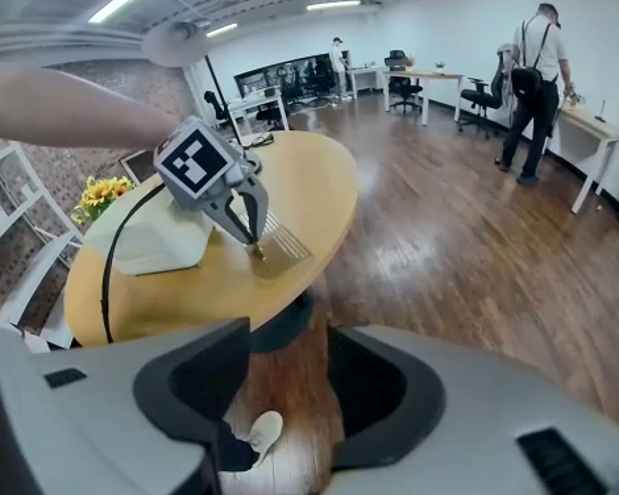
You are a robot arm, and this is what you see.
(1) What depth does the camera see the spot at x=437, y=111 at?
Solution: About 263 cm.
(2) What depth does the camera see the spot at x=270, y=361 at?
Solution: About 80 cm.
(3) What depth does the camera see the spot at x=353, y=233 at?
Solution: About 120 cm.
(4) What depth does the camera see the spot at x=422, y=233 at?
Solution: About 111 cm.
